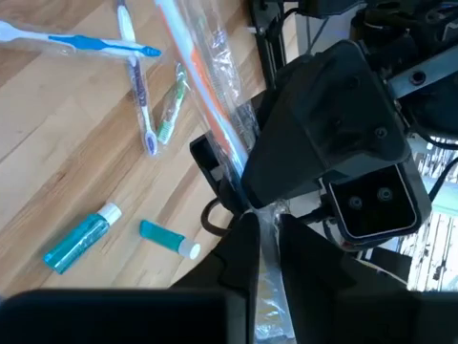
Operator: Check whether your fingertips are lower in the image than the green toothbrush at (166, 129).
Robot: yes
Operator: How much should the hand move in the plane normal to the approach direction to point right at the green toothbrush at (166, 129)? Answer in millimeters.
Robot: 110 to the left, then 36 down
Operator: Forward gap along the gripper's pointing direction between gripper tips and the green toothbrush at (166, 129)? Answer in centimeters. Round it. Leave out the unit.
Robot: 32
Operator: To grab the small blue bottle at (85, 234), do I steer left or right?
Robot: left
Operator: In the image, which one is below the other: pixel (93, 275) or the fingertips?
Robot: pixel (93, 275)
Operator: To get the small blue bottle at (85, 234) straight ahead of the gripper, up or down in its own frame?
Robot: down
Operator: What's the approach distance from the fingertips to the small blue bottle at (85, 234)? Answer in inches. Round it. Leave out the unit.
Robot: 8
